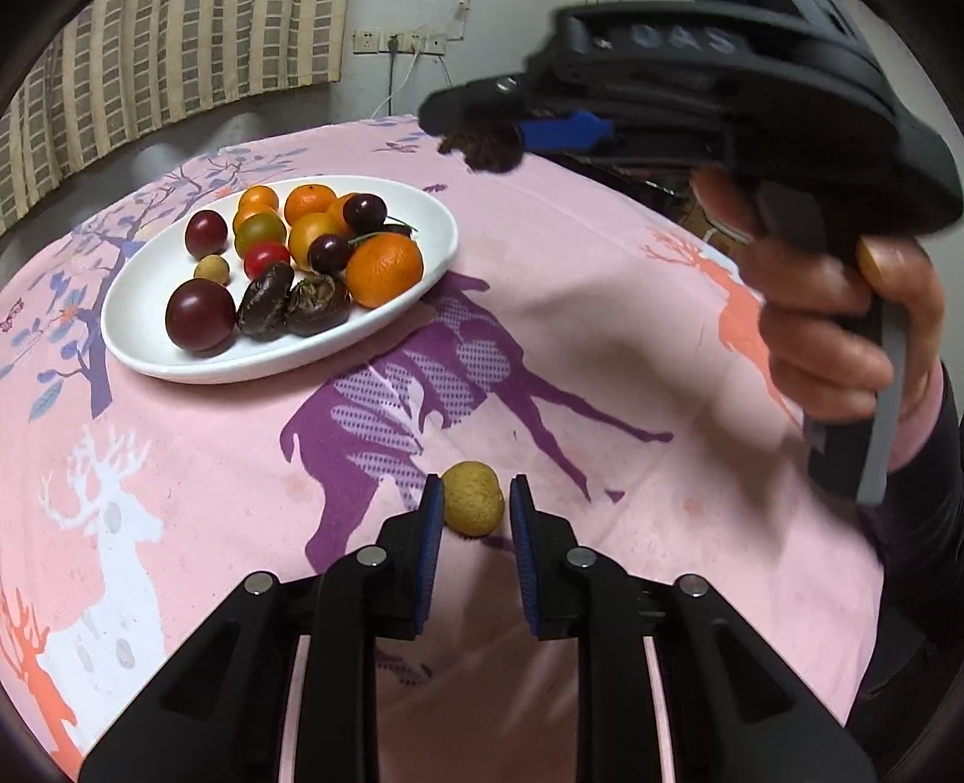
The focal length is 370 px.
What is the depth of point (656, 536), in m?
0.141
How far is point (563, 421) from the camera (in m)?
0.179
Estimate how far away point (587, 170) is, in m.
0.899
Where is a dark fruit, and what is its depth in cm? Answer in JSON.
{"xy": [491, 153], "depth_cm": 11.1}
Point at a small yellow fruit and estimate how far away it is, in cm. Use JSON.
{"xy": [473, 506], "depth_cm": 12.4}
